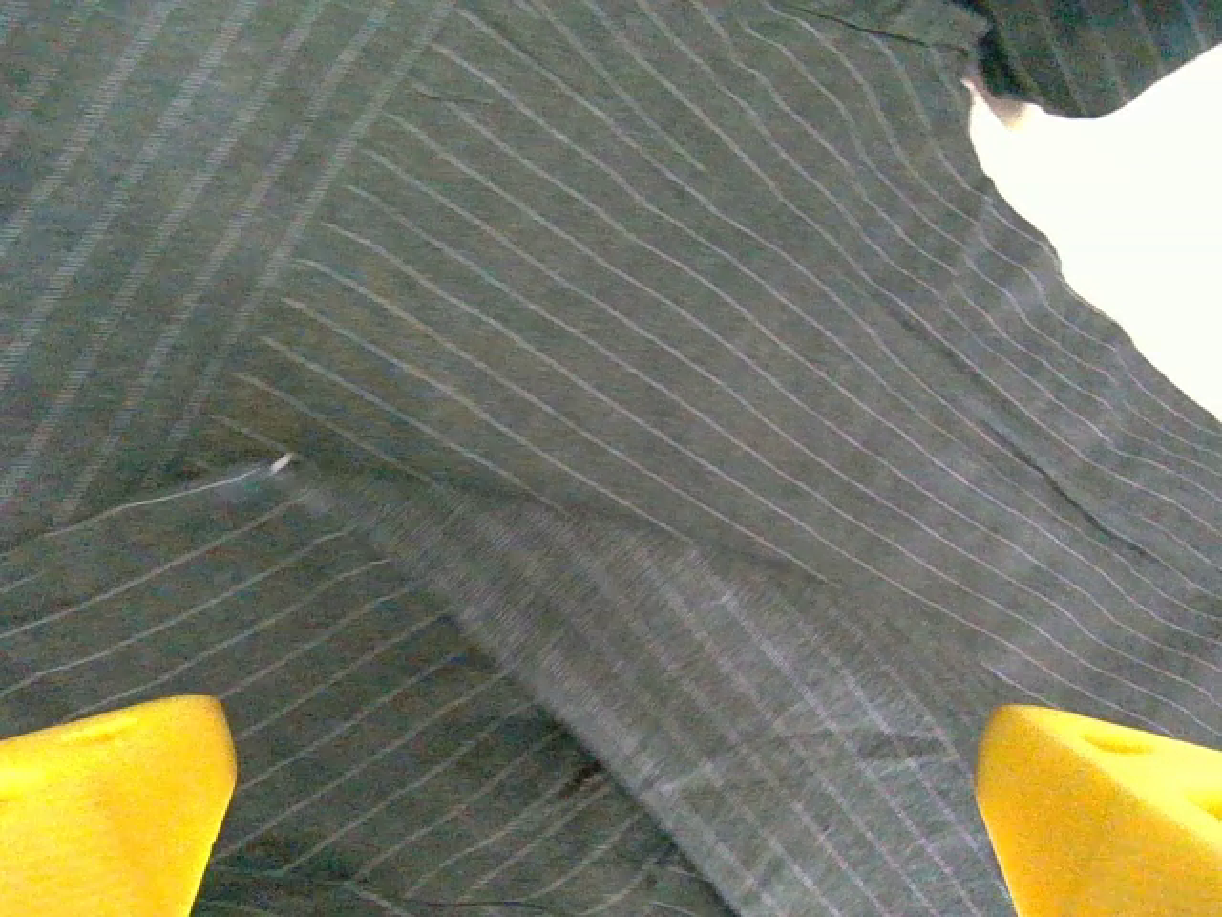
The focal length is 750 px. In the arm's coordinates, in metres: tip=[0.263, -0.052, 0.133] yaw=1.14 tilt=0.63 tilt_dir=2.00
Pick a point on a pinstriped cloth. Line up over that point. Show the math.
Pinstriped cloth: pixel (736, 459)
Going straight down, the gripper lands at: (412, 594)
Offset right in the image ≈ 0.101 m
Offset up in the image ≈ 0.038 m
Image right, in the arm's axes = (cos(yaw), sin(yaw)) = (cos(1.14), sin(1.14)) = (0.418, 0.909)
Image up, in the arm's axes = (-sin(yaw), cos(yaw)) = (-0.909, 0.418)
Move = offset right × image right + offset up × image up = 0.101 × (0.418, 0.909) + 0.038 × (-0.909, 0.418) = (0.008, 0.108) m
Goal = tip + move = (0.263, -0.052) + (0.008, 0.108) = (0.271, 0.056) m
Length of the move = √(0.008² + 0.108²) = 0.108 m
Lined up already (within 0.02 m)? 0.108 ≥ 0.02, so no
